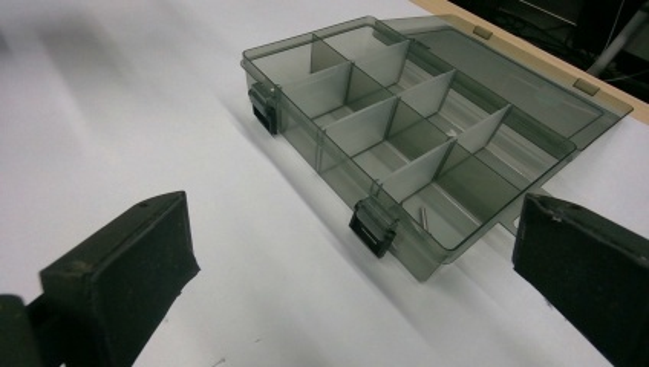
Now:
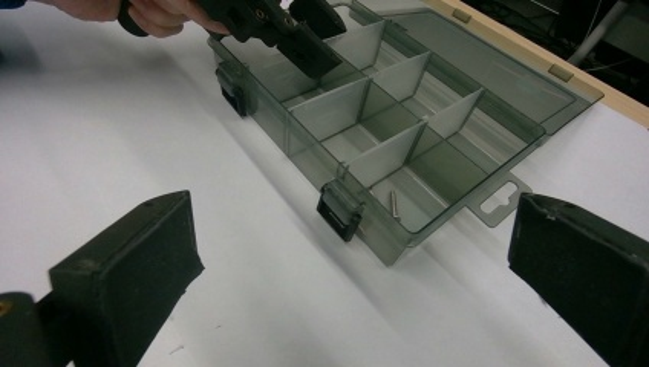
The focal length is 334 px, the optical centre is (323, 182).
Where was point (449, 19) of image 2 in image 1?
[470, 36]
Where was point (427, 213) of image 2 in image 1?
[458, 229]
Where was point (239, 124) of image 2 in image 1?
[271, 142]
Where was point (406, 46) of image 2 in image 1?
[431, 64]
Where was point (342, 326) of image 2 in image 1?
[377, 342]
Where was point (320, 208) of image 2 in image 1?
[353, 225]
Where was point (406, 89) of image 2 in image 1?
[432, 106]
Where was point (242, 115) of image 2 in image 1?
[273, 133]
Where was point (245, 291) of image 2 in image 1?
[282, 306]
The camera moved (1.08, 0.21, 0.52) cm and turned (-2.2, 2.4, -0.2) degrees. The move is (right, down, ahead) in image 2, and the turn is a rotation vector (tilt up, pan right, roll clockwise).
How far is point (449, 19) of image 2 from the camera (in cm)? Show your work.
In image 1: (470, 36)
Lens distortion: small
Corrected for the turn = (470, 36) rotated by (2.2, -2.4, 0.2) degrees = (457, 24)
Disparity in x = 457 - 449 = 8 px, too small to triangulate
Estimated depth ≈ 35.4 cm
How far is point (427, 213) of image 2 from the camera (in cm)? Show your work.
In image 1: (458, 229)
Lens distortion: small
Corrected for the turn = (458, 229) rotated by (2.2, -2.4, 0.2) degrees = (441, 216)
Disparity in x = 441 - 427 = 14 px
Pixels from centre = 441 - 323 = 118 px
Depth = (focal length × move right - pixels from centre × move ahead) / disparity = (334 × 1.08 - 118 × 0.52) / 14 = (360.72 - 61.36) / 14 = 299.36 / 14 = 21.4 cm
